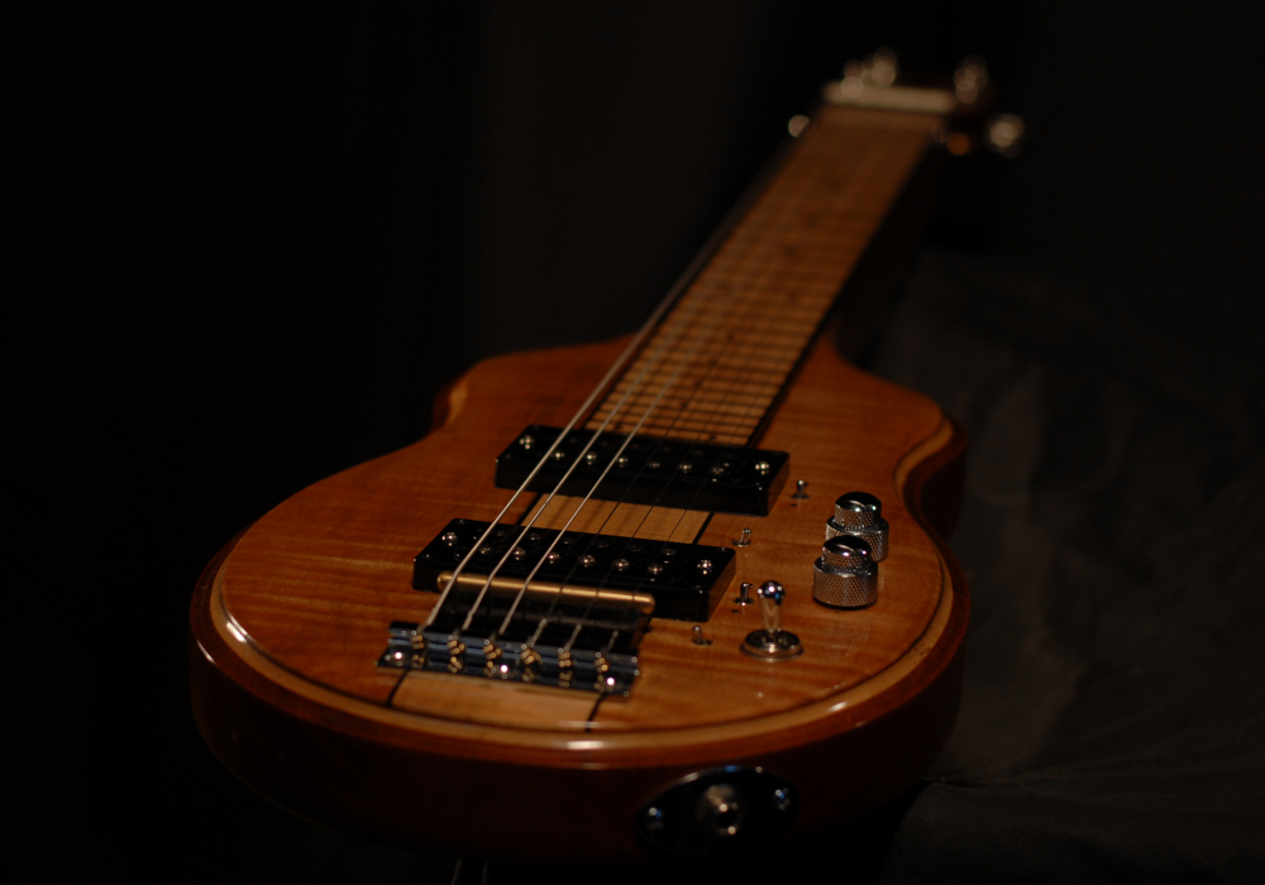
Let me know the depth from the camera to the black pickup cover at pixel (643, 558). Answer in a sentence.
The range from the camera to the black pickup cover at pixel (643, 558) is 516mm.

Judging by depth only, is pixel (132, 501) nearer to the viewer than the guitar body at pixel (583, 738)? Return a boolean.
false

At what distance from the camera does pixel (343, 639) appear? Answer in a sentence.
Pixel (343, 639) sits 478mm from the camera.

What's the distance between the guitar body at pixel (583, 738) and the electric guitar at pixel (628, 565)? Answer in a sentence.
Between the guitar body at pixel (583, 738) and the electric guitar at pixel (628, 565), the distance is 79mm.

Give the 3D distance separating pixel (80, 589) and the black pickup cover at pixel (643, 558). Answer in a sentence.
Going straight from pixel (80, 589) to the black pickup cover at pixel (643, 558) covers 217mm.

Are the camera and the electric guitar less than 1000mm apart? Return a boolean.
true

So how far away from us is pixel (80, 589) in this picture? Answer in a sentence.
The range from the camera to pixel (80, 589) is 620mm.

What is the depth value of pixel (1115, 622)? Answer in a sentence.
Pixel (1115, 622) sits 674mm from the camera.

